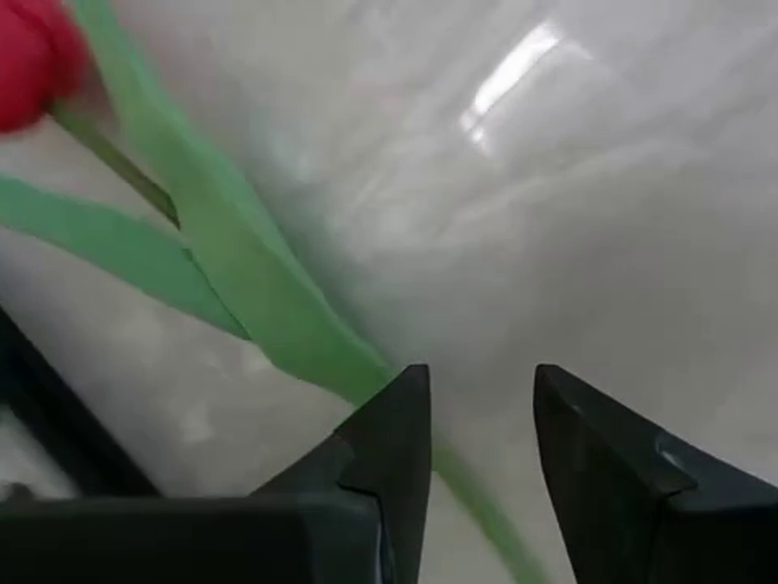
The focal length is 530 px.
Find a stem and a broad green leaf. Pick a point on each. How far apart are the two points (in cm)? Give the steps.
Stem: at (71, 120), depth ≈ 12.1 cm
Broad green leaf: at (113, 239), depth ≈ 12.6 cm
Gap across the image ≈ 2.8 cm
Depth gap = 12.6 − 12.1 = 0.5 cm
Total distance = √(gap across the image² + depth gap²) = √(2.8² + 0.5²) = 2.8 cm
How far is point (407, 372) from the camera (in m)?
0.10
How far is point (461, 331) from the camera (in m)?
0.12
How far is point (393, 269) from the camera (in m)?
0.12
